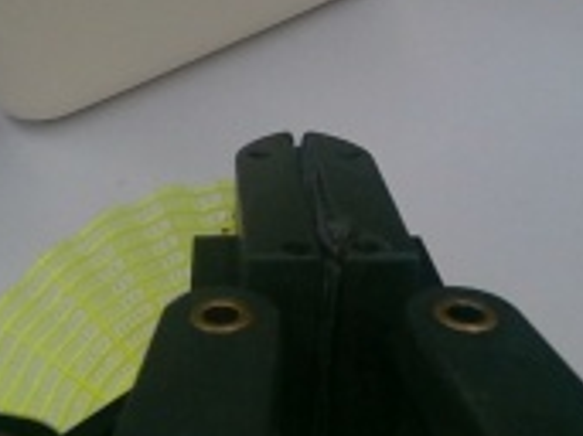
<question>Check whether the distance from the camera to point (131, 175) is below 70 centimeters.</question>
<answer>Yes.</answer>
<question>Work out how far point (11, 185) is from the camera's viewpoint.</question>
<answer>Measured from the camera, point (11, 185) is 32.5 centimeters away.</answer>
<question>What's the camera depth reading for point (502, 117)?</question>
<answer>The range from the camera to point (502, 117) is 35.7 centimeters.</answer>
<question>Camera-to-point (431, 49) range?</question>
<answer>The distance between the lens and point (431, 49) is 38.9 centimeters.</answer>
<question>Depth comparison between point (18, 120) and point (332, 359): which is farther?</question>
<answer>Of point (18, 120) and point (332, 359), the one with the larger depth is point (18, 120).</answer>
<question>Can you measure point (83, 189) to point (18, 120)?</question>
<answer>As the crow flies, point (83, 189) to point (18, 120) is 5.9 centimeters.</answer>
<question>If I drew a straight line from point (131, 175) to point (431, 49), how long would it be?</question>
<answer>The vector from point (131, 175) to point (431, 49) has a length of 17.1 centimeters.</answer>
